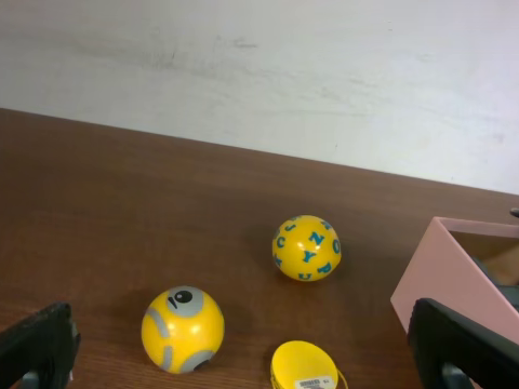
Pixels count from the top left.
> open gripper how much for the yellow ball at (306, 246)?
To grasp the yellow ball at (306, 246), the gripper must open about 6.2 cm.
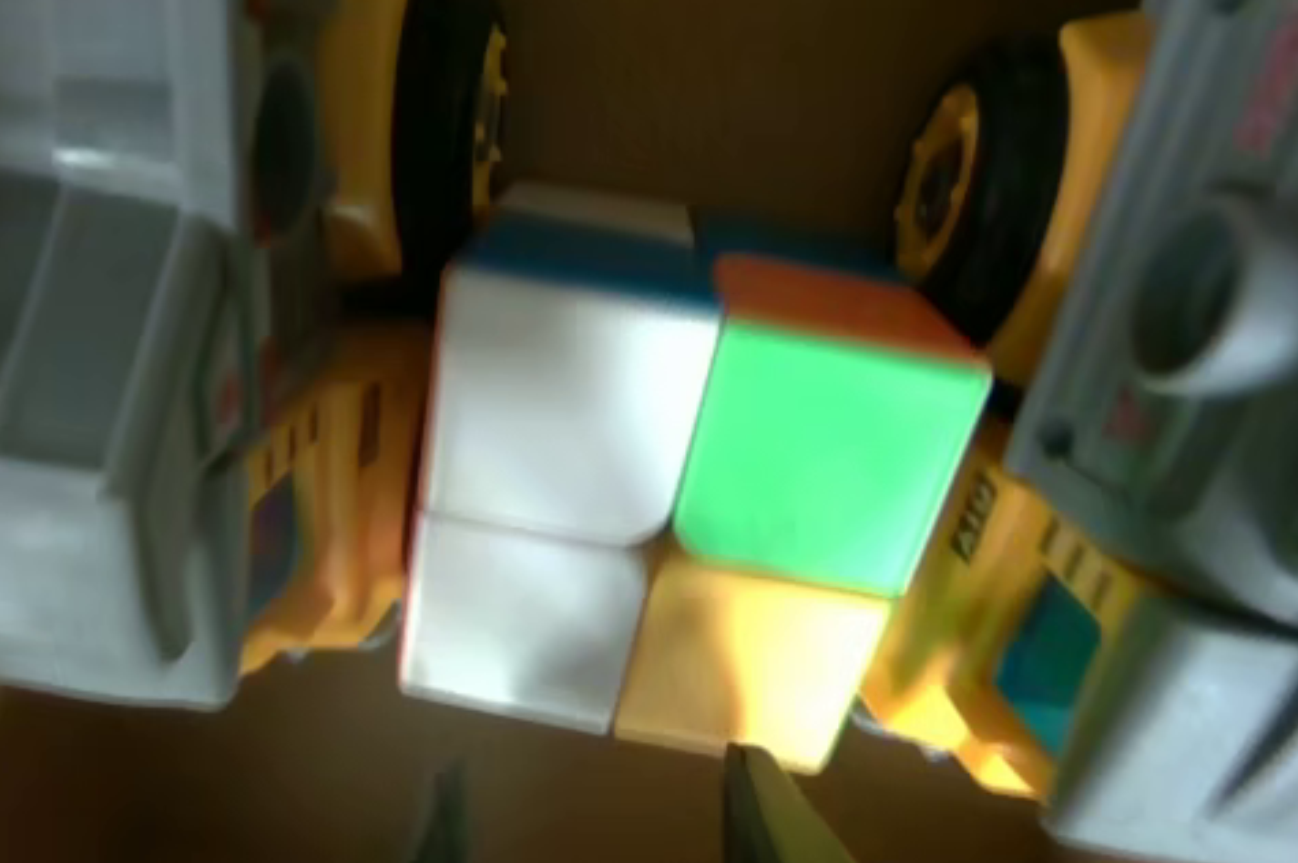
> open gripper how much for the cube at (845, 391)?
To grasp the cube at (845, 391), the gripper must open about 2.4 cm.
